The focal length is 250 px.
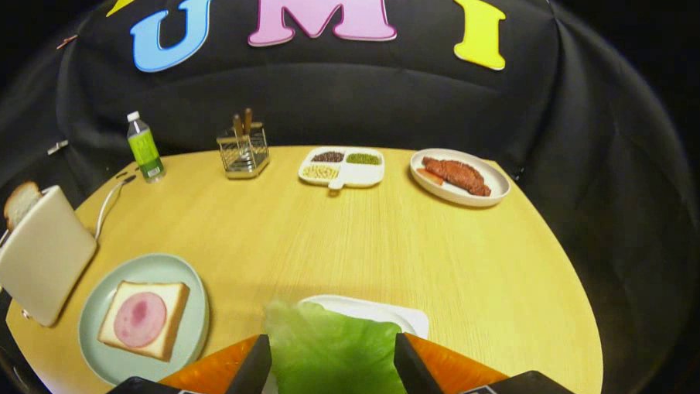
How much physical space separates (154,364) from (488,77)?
923 millimetres

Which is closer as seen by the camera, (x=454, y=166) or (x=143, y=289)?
(x=143, y=289)

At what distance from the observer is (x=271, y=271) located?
275 millimetres

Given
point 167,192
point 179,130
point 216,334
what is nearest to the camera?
point 216,334

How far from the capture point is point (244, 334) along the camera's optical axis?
0.195 metres

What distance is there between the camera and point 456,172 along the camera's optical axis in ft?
1.502

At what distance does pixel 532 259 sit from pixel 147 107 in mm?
1059

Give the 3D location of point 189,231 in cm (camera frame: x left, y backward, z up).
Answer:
(25.2, -33.9, -5.1)

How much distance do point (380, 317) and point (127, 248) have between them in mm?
408

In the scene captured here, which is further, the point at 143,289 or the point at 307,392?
the point at 143,289

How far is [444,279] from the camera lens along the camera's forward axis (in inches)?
10.55

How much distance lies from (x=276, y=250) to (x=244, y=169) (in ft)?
0.830

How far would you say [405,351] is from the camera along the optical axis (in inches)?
4.27

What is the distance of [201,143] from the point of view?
66.9 cm

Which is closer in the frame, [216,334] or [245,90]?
[216,334]

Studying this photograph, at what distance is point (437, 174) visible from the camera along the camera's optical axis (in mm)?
470

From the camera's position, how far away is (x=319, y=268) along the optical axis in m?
0.283

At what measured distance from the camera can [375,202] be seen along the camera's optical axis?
1.375 feet

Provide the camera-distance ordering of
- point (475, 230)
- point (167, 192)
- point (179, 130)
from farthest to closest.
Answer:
point (179, 130), point (167, 192), point (475, 230)

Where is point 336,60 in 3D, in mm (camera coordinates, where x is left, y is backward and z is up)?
(27, -550, 397)

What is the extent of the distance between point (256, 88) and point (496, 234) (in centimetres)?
65.7

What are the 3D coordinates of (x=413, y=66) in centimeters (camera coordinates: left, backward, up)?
(-16.3, -55.7, 39.0)

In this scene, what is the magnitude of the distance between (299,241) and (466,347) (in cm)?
25.1
